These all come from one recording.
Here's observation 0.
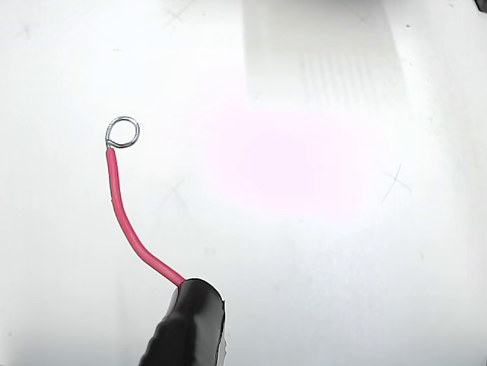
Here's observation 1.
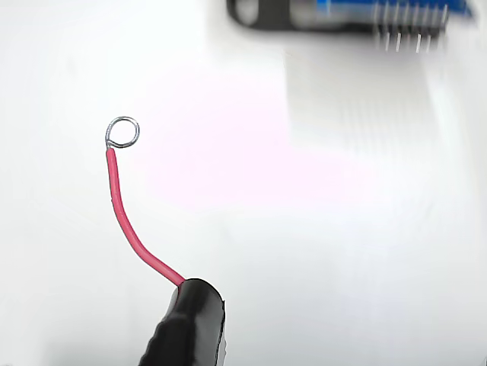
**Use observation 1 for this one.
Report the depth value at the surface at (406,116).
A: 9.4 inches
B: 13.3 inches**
A: 9.4 inches

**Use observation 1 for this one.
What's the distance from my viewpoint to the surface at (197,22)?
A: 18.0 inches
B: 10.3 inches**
B: 10.3 inches

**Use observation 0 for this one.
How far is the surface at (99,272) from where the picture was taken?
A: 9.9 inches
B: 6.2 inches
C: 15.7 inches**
B: 6.2 inches

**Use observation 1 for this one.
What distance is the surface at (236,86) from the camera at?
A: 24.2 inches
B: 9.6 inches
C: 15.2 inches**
B: 9.6 inches

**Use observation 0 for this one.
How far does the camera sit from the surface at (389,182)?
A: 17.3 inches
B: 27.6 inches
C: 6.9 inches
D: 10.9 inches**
C: 6.9 inches

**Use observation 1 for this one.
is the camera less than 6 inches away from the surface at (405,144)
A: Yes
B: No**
B: No

